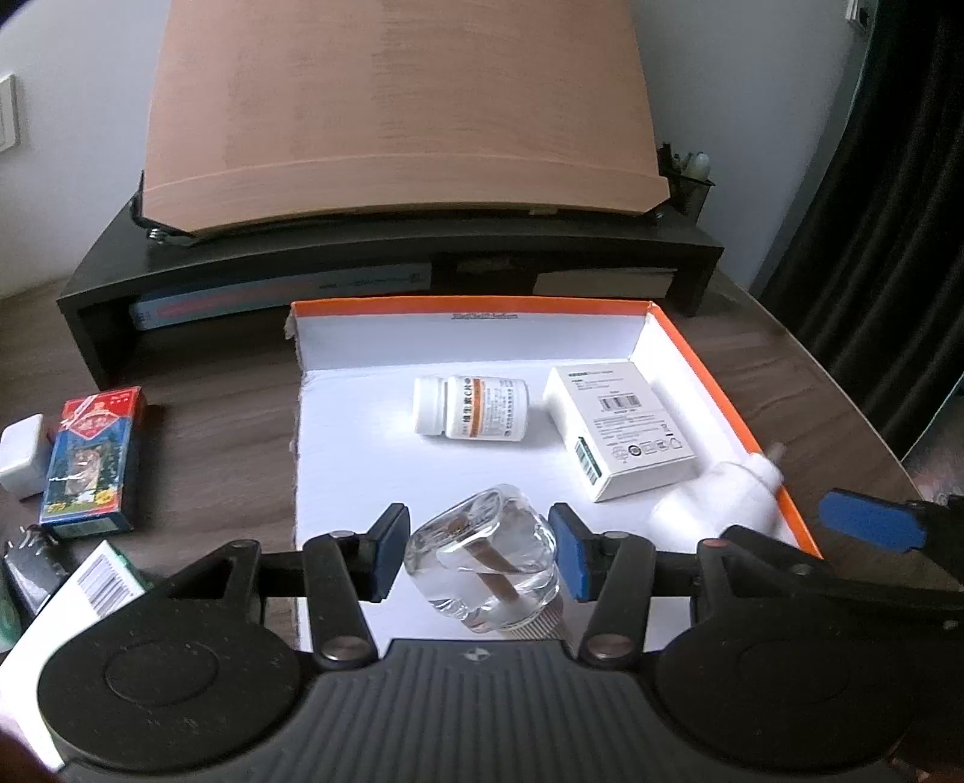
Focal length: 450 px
which way would the white spray bottle seen at [716, 505] have to go, left or right, to be in the middle of the frame horizontally? Answer: Left.
Is the white pill bottle seen at [470, 406] too wide for the jaws at an opening of 19 millimeters? Write 1 for yes and 0 for no. Answer: 1
in terms of distance from the camera, is the white spray bottle seen at [716, 505] farther or closer than the orange-rimmed white tray seen at [691, 356]? Answer: Closer.
Which way, left or right, should the white spray bottle seen at [716, 505] be dragged across the image to reach the black monitor riser? Answer: Left.
If someone slid the orange-rimmed white tray seen at [691, 356] over to the white spray bottle seen at [716, 505], would it travel up or down in the frame? Answer: Down.
Against the white pill bottle seen at [470, 406], is the black monitor riser down or up in the picture? Answer: Up.
Which way across the photo must the orange-rimmed white tray seen at [691, 356] be dragged so that it reaches the white pill bottle seen at [470, 406]? Answer right or left. Answer: Left.
